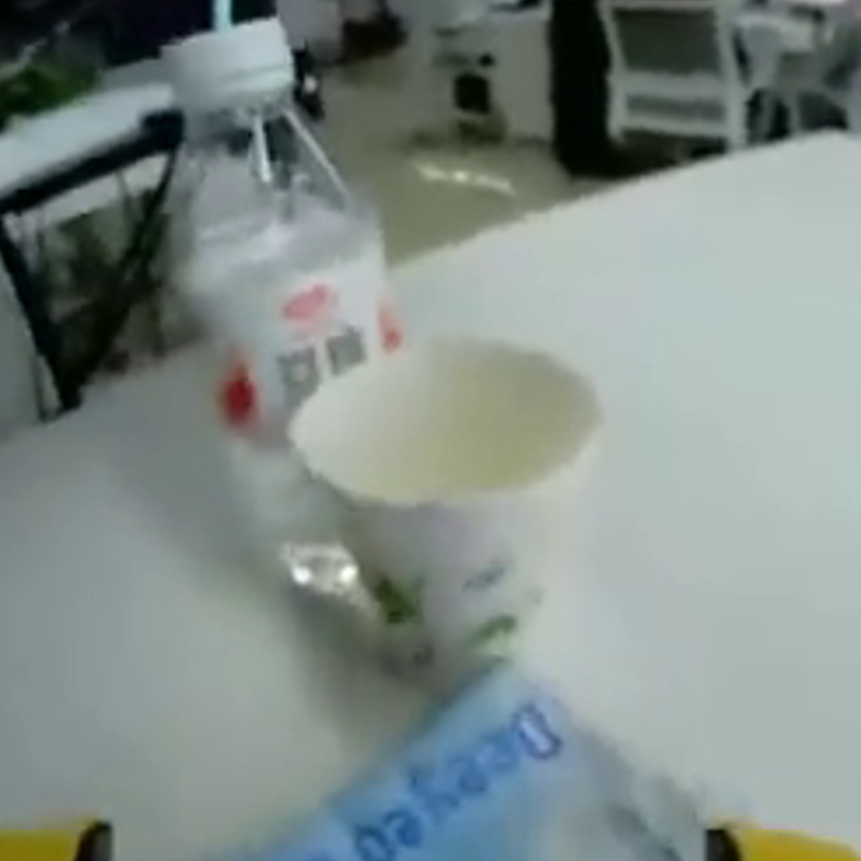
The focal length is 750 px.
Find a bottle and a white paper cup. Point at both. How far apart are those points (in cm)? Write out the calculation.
Bottle: at (278, 250), depth ≈ 17.7 cm
White paper cup: at (449, 449), depth ≈ 17.5 cm
Gap across the image ≈ 6.6 cm
Depth gap = 17.7 - 17.5 = 0.2 cm
Distance = √(gap across the image² + depth gap²) = √(6.6² + 0.2²) = 6.6 cm
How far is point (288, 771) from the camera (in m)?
0.20
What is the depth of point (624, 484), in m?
0.27
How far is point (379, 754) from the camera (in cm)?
19.9
